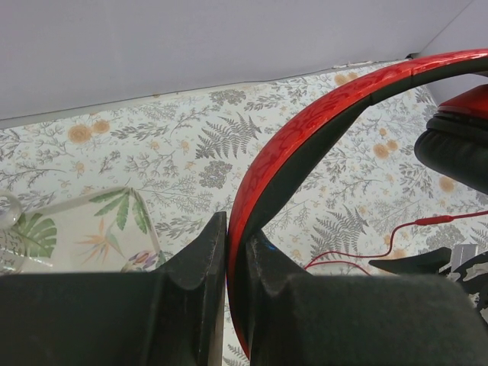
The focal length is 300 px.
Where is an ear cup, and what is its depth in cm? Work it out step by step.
Location: (451, 148)
Endpoints: (448, 175), (475, 118)
Apparent span = √((475 − 448)² + (175 − 118)²) = 63 px
Physical span ≈ 2.4 cm
Distance = focal length × physical span ÷ apparent span = 300 × 2.4 ÷ 63 = 11.4 cm
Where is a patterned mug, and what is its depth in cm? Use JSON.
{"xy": [12, 247], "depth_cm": 42.5}
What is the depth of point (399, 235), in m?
0.633
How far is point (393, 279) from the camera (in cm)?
3.3
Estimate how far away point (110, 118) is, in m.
0.579
